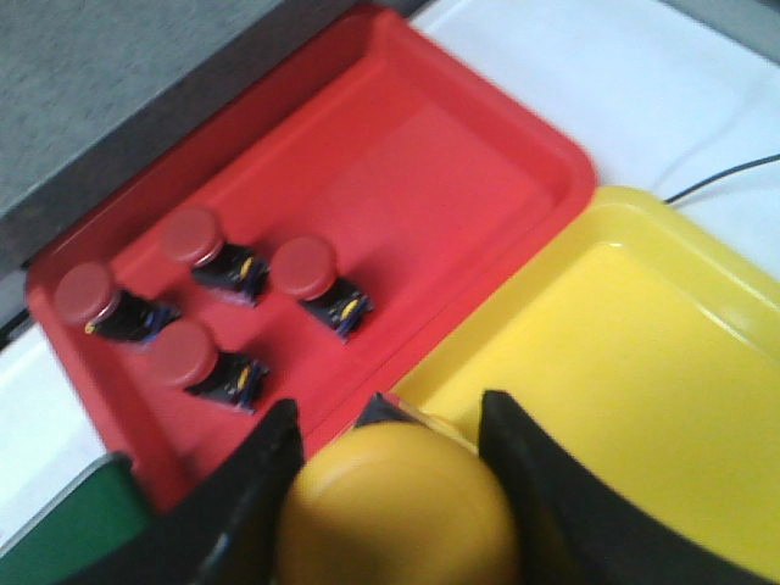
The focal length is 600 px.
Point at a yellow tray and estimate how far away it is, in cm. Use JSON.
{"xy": [631, 335], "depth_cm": 34.5}
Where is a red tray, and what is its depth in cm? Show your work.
Pixel: (434, 183)
Edge pixels: (92, 419), (504, 96)
Apparent span = √((504 − 92)² + (419 − 96)²) = 524 px
True span ≈ 32.8 cm
Distance = focal length × true span / apparent span = 600 × 32.8 / 524 = 37.6 cm
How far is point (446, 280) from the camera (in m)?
0.38
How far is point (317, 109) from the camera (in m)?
0.47
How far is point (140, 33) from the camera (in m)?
0.41
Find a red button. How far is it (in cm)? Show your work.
Pixel: (305, 273)
Edge pixels: (271, 267), (335, 267)
Apparent span = 335 − 271 = 64 px
True span ≈ 3.6 cm
Distance = focal length × true span / apparent span = 600 × 3.6 / 64 = 33.8 cm
